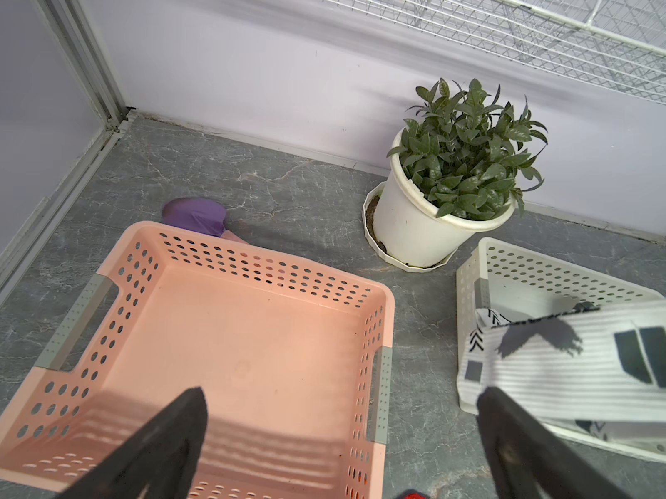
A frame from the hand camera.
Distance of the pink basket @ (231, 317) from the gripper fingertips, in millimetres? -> Around 289 millimetres, I'd say.
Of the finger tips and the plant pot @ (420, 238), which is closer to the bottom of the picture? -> The finger tips are nearer the bottom of the picture than the plant pot @ (420, 238).
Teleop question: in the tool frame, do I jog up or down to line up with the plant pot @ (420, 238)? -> To aim directly at the plant pot @ (420, 238), the end effector must shift, in its own frame, down.
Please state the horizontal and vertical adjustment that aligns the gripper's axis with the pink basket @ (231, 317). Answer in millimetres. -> Aligning the claw with the pink basket @ (231, 317) in gripper coordinates takes 131 millimetres to the left and 146 millimetres down.
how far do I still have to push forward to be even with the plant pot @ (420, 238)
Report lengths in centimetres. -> Roughly 27.1 centimetres ahead of the tips.
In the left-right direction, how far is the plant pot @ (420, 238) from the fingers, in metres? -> 0.111 metres to the right to line up with the plant pot @ (420, 238).
